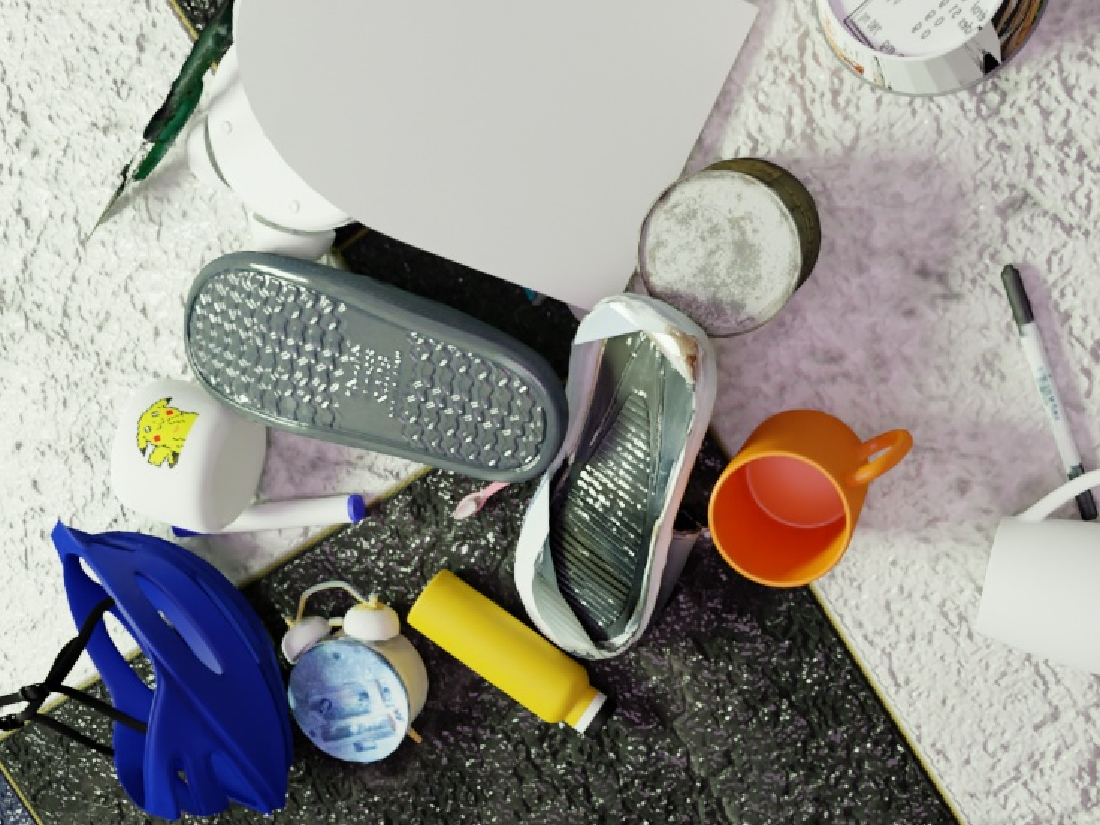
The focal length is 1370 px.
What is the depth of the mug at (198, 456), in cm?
90.4
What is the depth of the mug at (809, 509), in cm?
76.8
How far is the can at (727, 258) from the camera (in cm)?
76.0
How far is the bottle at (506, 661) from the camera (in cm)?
89.2
